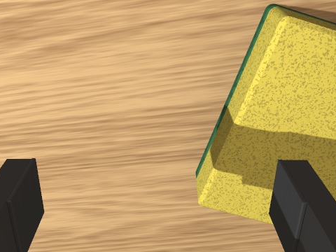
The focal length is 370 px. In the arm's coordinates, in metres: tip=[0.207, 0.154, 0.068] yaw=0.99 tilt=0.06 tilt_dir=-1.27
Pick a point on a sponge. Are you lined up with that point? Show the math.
Sponge: at (292, 112)
Spot straight below the gripper: (162, 89)
Gap right in the picture ≈ 0.057 m
Gap up in the picture ≈ 0.002 m
Picture right, in the arm's axes = (cos(yaw), sin(yaw)) = (cos(0.99), sin(0.99)) = (0.549, 0.836)
Picture up, in the arm's axes = (-sin(yaw), cos(yaw)) = (-0.836, 0.549)
Move = gap right × picture right + gap up × picture up = 0.057 × (0.549, 0.836) + 0.002 × (-0.836, 0.549) = (0.030, 0.049) m
Target = tip + move = (0.207, 0.154) + (0.030, 0.049) = (0.237, 0.203) m
Distance to move = √(0.030² + 0.049²) = 0.057 m
Lined up (within 0.02 m)? 0.057 ≥ 0.02, so no
